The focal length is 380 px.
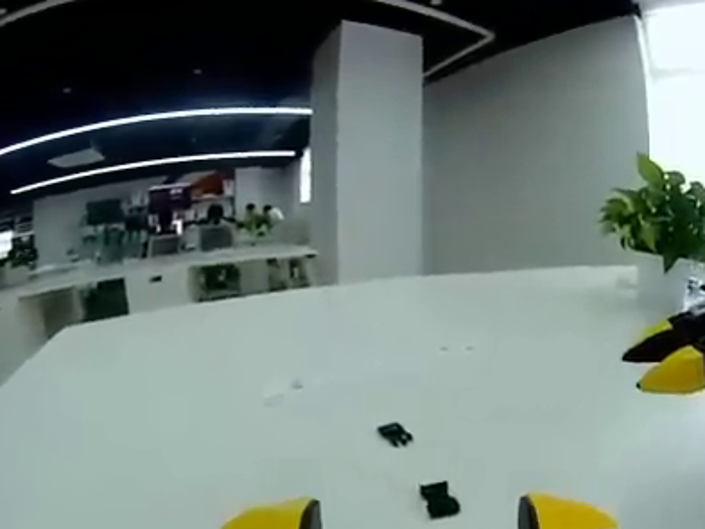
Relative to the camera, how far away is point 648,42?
1.669 m

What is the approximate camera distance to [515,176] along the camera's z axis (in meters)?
2.868

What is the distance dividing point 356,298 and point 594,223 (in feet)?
7.183

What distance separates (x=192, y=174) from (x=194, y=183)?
135 millimetres

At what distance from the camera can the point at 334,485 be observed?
0.216 metres

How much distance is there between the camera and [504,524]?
161 millimetres

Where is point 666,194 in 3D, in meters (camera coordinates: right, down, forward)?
(0.705, -0.197, 0.645)

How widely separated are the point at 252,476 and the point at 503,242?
10.269ft

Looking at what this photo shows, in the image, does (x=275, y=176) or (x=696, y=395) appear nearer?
(x=696, y=395)

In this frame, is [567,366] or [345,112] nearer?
[567,366]

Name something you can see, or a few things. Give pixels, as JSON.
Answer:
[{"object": "white table", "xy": [85, 467]}]

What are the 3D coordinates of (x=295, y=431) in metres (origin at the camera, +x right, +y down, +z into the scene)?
(-0.050, 0.134, 0.288)

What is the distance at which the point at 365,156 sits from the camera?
2.693m

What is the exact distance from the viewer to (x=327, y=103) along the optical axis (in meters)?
2.762

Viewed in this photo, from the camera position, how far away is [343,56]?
8.471ft

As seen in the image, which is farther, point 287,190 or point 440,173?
point 287,190

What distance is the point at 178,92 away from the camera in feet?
12.135

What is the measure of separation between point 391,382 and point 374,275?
238.0cm
